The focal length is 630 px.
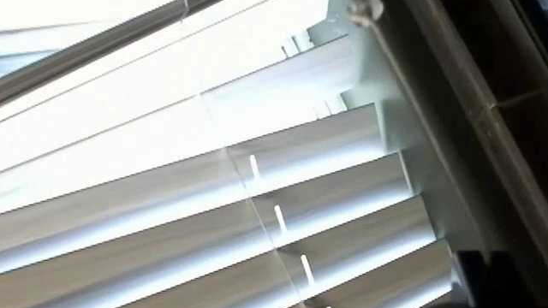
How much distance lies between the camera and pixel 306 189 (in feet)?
1.626

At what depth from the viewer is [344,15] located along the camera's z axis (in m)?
0.595

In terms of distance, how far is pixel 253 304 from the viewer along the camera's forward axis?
444 mm

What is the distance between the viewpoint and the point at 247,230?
18.28 inches

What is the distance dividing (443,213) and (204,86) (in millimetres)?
222

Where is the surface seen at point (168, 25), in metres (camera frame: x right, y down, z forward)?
(-0.073, -0.091, 0.477)

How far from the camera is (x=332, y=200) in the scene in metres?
0.500

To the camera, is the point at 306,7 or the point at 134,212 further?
the point at 306,7

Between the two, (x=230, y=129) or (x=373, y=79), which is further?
(x=373, y=79)

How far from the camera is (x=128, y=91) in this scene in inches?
18.56

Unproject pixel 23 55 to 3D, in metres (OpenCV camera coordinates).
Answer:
(-0.188, -0.074, 0.528)

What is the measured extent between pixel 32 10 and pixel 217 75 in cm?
13.7

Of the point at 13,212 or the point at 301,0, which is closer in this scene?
the point at 13,212

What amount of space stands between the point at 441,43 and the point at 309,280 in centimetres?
24.9

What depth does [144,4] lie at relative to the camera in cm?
55.1

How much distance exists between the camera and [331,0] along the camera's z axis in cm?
60.9

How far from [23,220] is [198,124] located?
0.440ft

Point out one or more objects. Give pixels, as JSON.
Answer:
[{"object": "cord", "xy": [366, 8]}]
